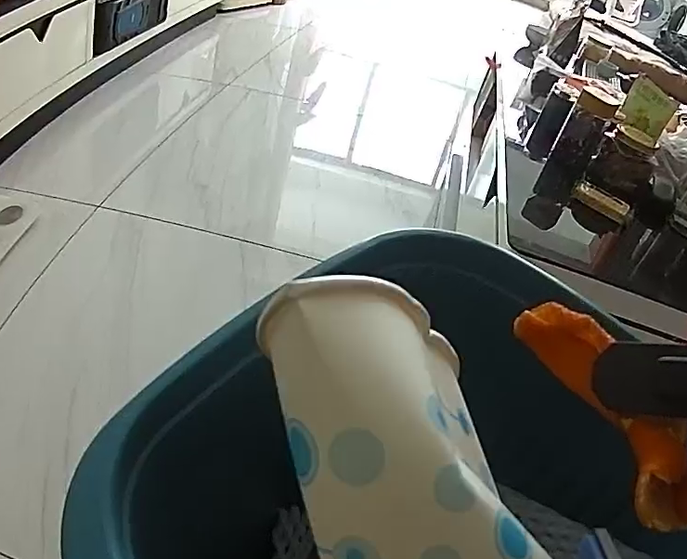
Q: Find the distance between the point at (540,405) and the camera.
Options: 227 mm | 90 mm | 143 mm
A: 227 mm
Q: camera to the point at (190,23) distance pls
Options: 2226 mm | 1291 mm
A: 2226 mm
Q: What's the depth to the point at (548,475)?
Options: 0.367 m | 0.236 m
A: 0.236 m
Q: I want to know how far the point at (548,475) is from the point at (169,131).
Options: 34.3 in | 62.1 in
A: 62.1 in
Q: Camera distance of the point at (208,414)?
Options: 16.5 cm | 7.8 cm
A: 16.5 cm
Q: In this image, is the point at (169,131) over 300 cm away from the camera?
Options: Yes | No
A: No
